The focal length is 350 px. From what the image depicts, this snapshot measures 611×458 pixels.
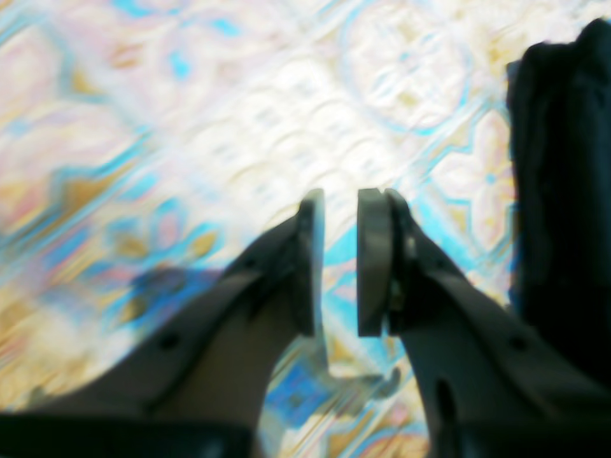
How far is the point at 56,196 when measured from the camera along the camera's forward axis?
16.9 centimetres

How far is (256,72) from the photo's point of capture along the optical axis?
0.612ft

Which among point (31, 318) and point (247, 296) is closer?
point (247, 296)

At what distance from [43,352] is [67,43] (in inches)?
5.43

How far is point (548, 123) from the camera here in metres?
0.209

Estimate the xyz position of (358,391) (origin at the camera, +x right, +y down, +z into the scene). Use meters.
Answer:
(0.029, 0.090, 0.188)

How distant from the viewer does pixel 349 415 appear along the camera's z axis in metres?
0.187

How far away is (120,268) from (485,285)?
20.2cm

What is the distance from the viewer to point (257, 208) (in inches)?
7.21

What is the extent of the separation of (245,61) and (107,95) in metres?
0.066

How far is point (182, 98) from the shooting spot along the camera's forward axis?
0.180 metres

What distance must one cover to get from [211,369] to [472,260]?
0.186m

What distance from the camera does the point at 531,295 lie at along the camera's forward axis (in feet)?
0.693

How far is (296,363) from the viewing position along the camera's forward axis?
18.5 cm

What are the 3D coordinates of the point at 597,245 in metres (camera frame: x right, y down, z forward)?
(0.188, 0.010, 0.198)

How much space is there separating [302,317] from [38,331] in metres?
0.132

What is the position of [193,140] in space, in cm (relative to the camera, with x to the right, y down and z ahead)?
(-5.4, -4.3, 18.0)

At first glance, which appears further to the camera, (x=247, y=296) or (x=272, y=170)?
(x=272, y=170)

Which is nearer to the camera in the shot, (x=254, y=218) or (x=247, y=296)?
(x=247, y=296)

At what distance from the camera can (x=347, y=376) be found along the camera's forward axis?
18.8 centimetres

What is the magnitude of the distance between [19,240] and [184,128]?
0.085 m
